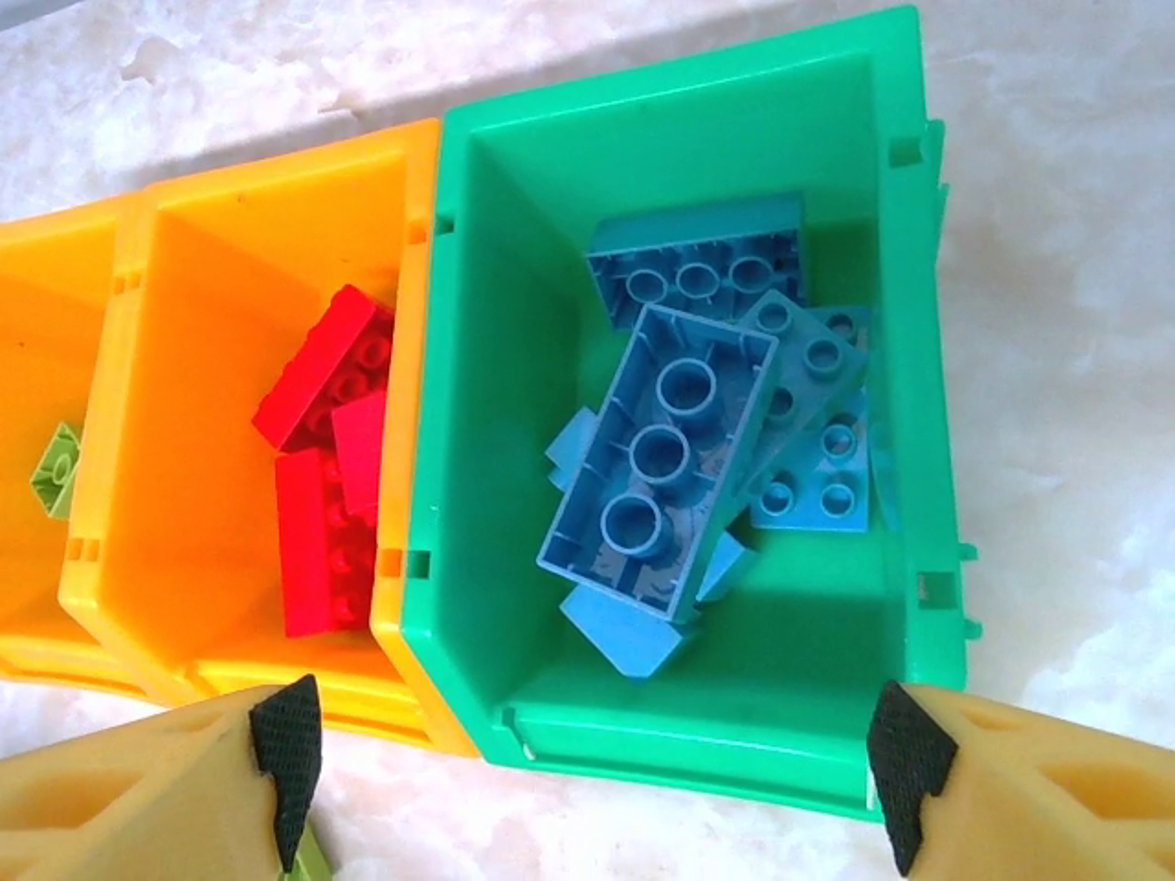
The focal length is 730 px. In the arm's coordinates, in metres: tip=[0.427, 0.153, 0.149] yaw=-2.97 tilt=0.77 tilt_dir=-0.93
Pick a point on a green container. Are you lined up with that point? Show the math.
Green container: pixel (760, 711)
Spot straight below the gripper: (770, 658)
Offset right in the image ≈ 0.002 m
Offset up in the image ≈ -0.012 m
Image right, in the arm's axes = (cos(yaw), sin(yaw)) = (cos(-2.97), sin(-2.97)) = (-0.985, -0.171)
Image up, in the arm's axes = (-sin(yaw), cos(yaw)) = (0.171, -0.985)
Move = offset right * image right + offset up * image up = 0.002 * (-0.985, -0.171) + (-0.012) * (0.171, -0.985) = (-0.004, 0.011) m
Target = tip + move = (0.427, 0.153) + (-0.004, 0.011) = (0.423, 0.164) m
Length of the move = sqrt((-0.004)^2 + 0.011^2) = 0.012 m
Lined up (within 0.02 m)? 0.012 < 0.02, so yes
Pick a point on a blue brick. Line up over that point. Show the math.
Blue brick: pixel (707, 261)
Spot straight below the gripper: (770, 658)
Offset right in the image ≈ -0.006 m
Offset up in the image ≈ 0.115 m
Image right, in the arm's axes = (cos(yaw), sin(yaw)) = (cos(-2.97), sin(-2.97)) = (-0.985, -0.171)
Image up, in the arm's axes = (-sin(yaw), cos(yaw)) = (0.171, -0.985)
Move = offset right * image right + offset up * image up = -0.006 * (-0.985, -0.171) + 0.115 * (0.171, -0.985) = (0.026, -0.112) m
Target = tip + move = (0.427, 0.153) + (0.026, -0.112) = (0.453, 0.041) m
Length of the move = sqrt(0.026^2 + (-0.112)^2) = 0.115 m
Lined up before moving (within 0.02 m)? 0.115 >= 0.02, so no
